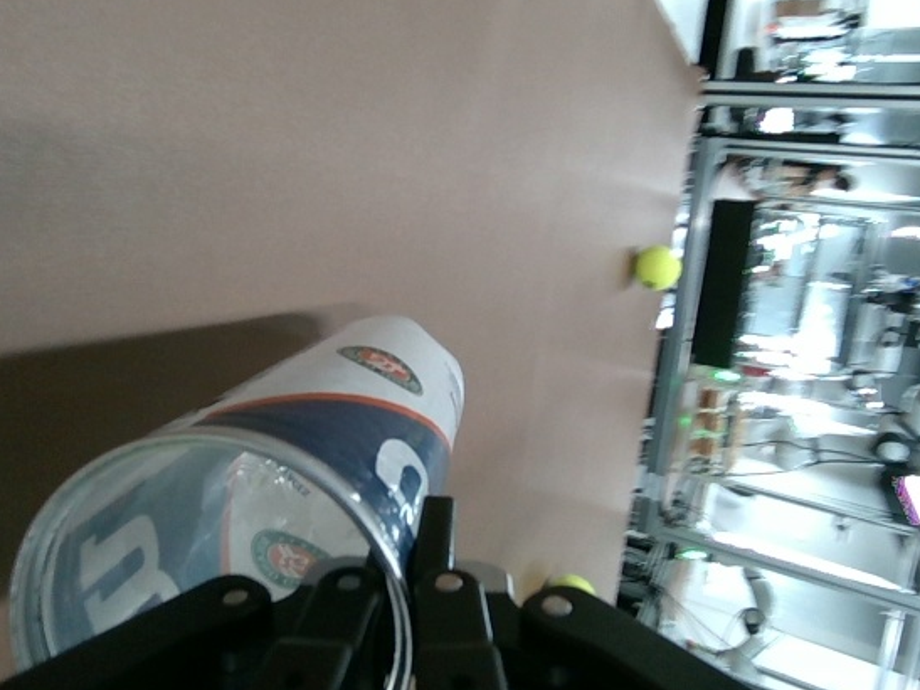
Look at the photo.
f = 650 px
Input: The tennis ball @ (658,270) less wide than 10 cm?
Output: Yes.
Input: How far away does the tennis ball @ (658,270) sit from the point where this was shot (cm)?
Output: Approx. 94.8 cm.
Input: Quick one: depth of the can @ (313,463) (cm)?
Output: Approx. 12.2 cm.
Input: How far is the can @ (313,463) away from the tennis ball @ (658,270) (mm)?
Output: Approx. 889 mm.
